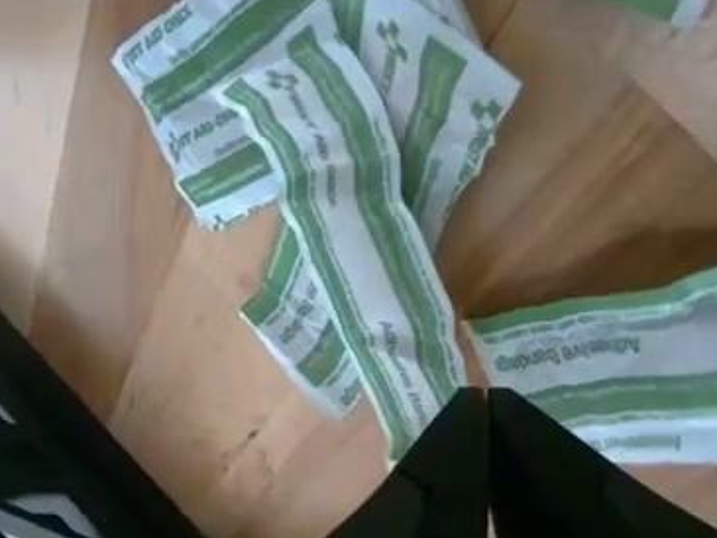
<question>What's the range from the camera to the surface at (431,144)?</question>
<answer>10.7 cm.</answer>
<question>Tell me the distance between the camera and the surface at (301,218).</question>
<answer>12.6 cm.</answer>
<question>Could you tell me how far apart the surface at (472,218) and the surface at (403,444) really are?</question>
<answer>5.5 cm.</answer>
